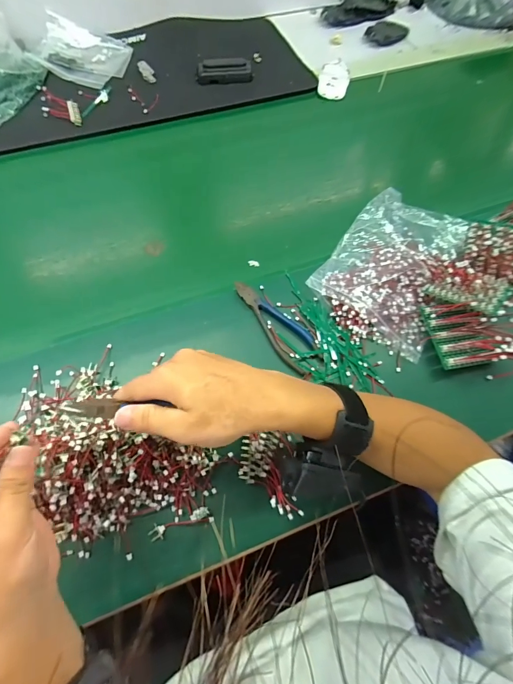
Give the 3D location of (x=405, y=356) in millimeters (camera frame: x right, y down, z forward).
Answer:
(188, 18, 432)

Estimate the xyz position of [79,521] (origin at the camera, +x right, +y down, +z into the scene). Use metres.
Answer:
(-0.175, 0.178, 0.339)

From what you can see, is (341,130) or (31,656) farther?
(341,130)

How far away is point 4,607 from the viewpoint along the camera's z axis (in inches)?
8.25

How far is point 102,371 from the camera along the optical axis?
0.415 m

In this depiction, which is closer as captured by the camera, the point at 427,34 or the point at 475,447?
the point at 475,447

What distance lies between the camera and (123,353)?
43.2cm

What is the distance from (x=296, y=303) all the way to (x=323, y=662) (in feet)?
1.359

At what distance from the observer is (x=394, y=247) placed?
1.612 feet

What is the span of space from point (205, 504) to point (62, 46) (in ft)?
2.981

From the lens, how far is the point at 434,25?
81.5 centimetres

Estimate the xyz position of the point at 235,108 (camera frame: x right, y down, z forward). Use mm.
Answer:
(-40, -442, 647)

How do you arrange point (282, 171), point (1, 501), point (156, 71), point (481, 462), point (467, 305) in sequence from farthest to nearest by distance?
point (156, 71) → point (282, 171) → point (467, 305) → point (481, 462) → point (1, 501)

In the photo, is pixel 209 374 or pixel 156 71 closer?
pixel 209 374

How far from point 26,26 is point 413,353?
0.952 meters

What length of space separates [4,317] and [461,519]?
1.145 meters

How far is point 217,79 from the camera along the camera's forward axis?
0.673m

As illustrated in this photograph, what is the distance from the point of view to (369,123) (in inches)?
26.02

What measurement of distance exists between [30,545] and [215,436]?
0.445ft

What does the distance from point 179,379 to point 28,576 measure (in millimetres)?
154

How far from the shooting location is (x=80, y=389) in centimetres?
38.8

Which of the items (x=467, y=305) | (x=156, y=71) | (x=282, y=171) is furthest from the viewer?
(x=156, y=71)

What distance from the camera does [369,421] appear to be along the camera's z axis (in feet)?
0.905
